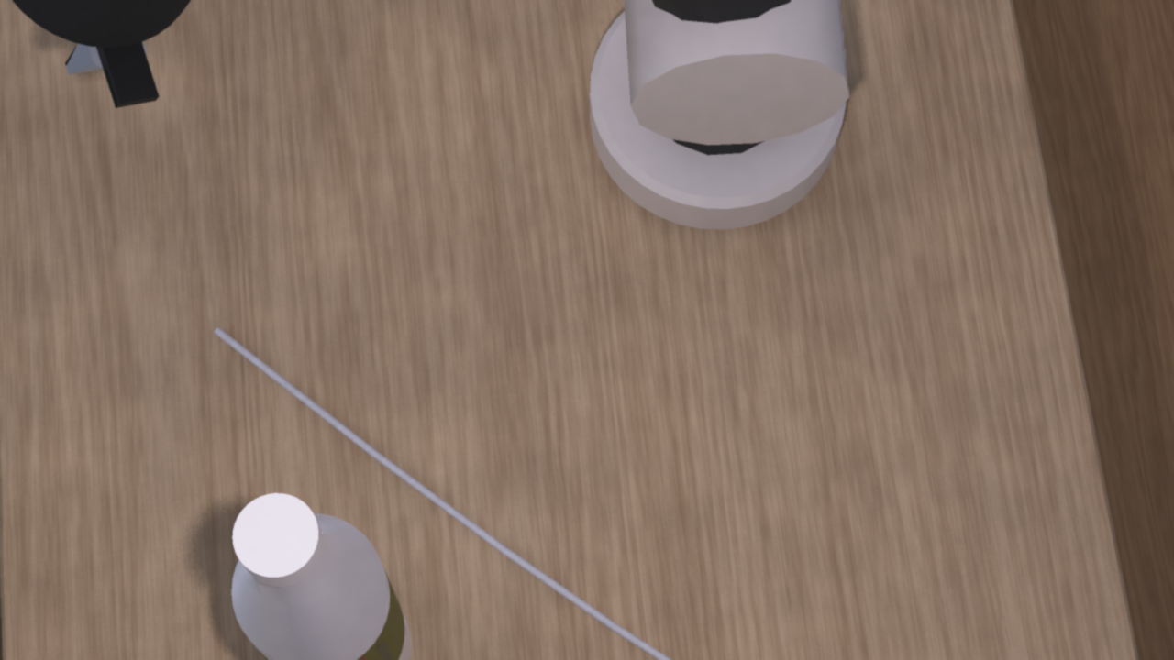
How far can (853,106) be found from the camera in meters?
1.043

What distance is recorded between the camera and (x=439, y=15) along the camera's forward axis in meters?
1.059

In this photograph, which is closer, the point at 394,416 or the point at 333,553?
the point at 333,553

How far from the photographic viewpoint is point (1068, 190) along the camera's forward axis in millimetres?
1765

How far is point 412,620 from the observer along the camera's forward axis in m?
0.963

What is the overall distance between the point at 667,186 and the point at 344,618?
28.9 cm

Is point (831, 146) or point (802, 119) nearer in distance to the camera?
point (802, 119)

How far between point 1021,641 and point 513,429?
252 mm

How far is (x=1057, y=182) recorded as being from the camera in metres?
1.767

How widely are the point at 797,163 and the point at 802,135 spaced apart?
15mm

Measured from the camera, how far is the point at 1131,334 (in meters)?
1.725

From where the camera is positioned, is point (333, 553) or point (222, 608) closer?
point (333, 553)

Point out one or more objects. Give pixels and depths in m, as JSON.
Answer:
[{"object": "bottle", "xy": [313, 587], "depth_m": 0.768}]

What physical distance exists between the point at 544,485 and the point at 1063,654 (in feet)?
0.816

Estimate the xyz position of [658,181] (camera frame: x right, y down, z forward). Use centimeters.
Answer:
(3.4, -7.0, 99.3)

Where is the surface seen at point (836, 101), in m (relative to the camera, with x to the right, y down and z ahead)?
(0.107, -0.098, 0.909)

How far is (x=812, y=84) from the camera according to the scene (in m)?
0.891

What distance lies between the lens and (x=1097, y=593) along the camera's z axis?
0.967 metres
